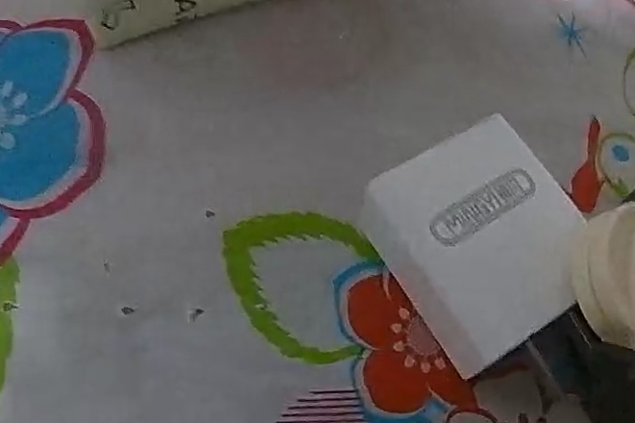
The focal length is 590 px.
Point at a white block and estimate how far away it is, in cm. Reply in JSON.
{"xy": [470, 224], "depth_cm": 11.9}
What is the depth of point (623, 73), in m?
0.162
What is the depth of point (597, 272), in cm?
10.8
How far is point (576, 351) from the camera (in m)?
0.119
